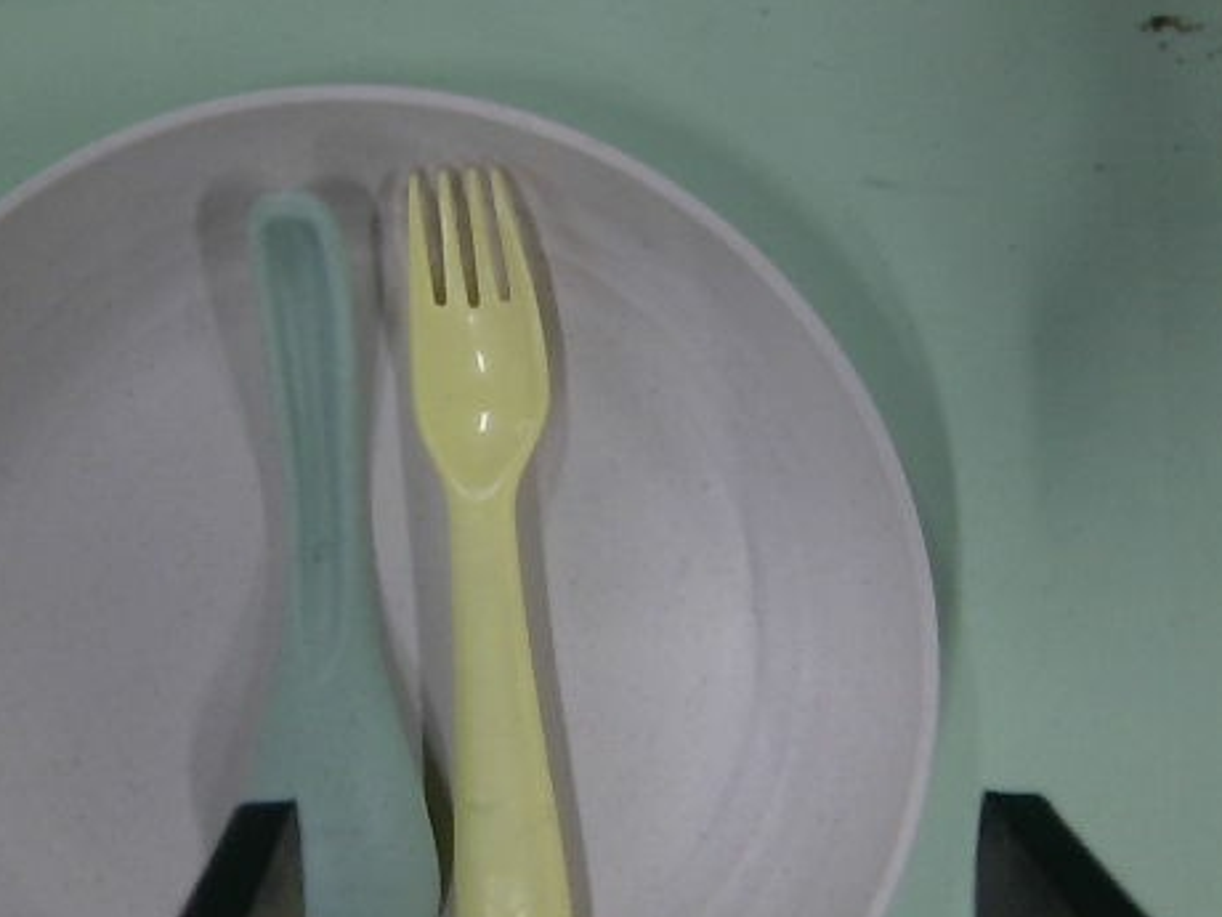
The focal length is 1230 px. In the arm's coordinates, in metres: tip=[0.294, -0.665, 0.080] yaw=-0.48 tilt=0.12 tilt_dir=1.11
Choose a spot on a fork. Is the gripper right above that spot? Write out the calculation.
Fork: at (492, 633)
Going straight down, the gripper lands at: (611, 708)
Gap right in the picture ≈ -0.022 m
Gap up in the picture ≈ 0.016 m
Picture right, in the arm's axes = (cos(yaw), sin(yaw)) = (cos(-0.48), sin(-0.48)) = (0.887, -0.462)
Picture up, in the arm's axes = (-sin(yaw), cos(yaw)) = (0.462, 0.887)
Move = gap right × picture right + gap up × picture up = -0.022 × (0.887, -0.462) + 0.016 × (0.462, 0.887) = (-0.012, 0.024) m
Target = tip + move = (0.294, -0.665) + (-0.012, 0.024) = (0.282, -0.641) m
Length of the move = √((-0.012)² + 0.024²) = 0.027 m
Lined up (within 0.02 m)? 0.027 ≥ 0.02, so no
